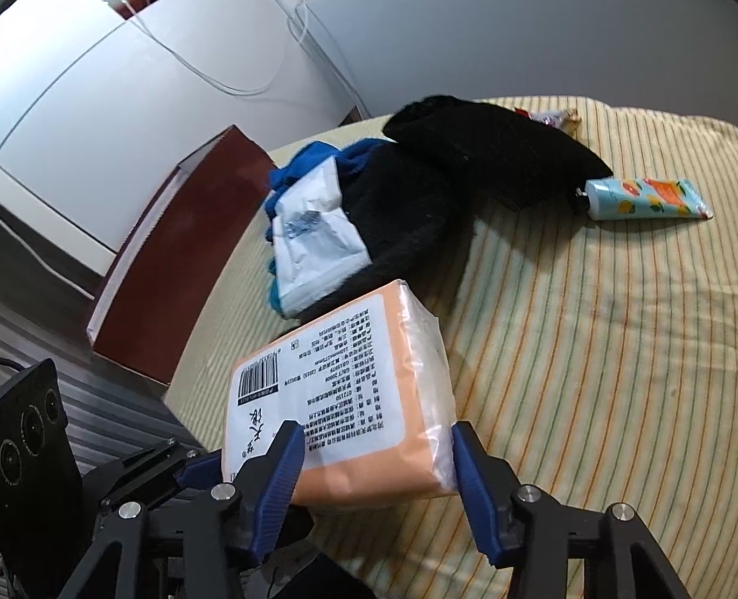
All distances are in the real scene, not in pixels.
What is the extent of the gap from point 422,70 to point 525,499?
767 mm

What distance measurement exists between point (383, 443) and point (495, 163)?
15.2cm

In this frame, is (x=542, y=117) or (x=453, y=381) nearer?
(x=453, y=381)

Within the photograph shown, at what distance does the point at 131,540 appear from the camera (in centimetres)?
4.6

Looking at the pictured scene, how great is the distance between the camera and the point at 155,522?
0.06m

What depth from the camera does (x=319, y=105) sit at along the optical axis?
660mm

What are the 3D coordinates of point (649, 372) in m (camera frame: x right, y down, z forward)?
(0.135, 0.030, 0.114)

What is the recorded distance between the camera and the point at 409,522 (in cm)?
13.7

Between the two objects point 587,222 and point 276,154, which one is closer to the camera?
point 587,222

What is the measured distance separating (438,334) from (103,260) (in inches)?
19.38

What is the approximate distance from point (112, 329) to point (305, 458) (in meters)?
0.28

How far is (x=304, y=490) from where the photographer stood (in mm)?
108

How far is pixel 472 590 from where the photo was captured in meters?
0.10

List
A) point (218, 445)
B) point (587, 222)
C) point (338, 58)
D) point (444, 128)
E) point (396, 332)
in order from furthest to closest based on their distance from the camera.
point (338, 58)
point (218, 445)
point (444, 128)
point (587, 222)
point (396, 332)

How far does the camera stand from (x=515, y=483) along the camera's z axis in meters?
0.07

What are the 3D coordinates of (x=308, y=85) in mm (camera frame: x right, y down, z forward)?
(-133, -484, 623)

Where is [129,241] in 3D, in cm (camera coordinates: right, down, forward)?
(-36.3, -10.0, 40.5)

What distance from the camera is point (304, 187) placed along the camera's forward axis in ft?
0.84

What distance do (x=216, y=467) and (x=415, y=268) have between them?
17.1 centimetres

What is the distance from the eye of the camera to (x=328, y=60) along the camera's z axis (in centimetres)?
63.5

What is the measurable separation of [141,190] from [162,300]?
245mm

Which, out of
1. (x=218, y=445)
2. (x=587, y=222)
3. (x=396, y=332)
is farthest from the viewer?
(x=218, y=445)

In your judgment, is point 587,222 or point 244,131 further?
point 244,131
